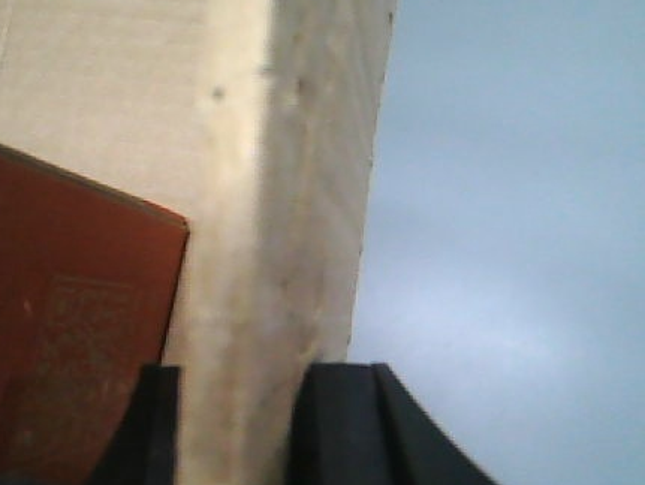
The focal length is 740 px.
Report the depth value at pixel (331, 415).
3.8 inches

Which is further into the scene, pixel (150, 355) or pixel (8, 476)?
pixel (150, 355)

how far is it pixel (8, 476) to pixel (2, 211)
2.6 inches

